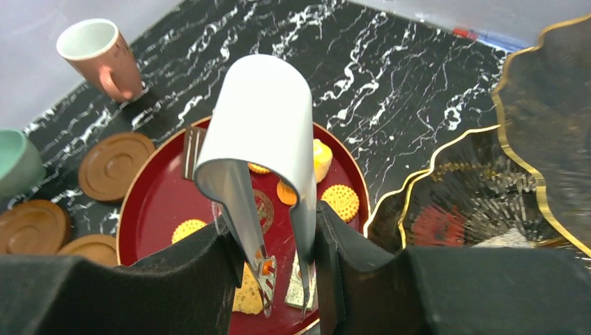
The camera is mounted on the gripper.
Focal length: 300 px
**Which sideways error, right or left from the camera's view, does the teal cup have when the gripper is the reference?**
left

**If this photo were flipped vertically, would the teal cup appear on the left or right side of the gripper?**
left

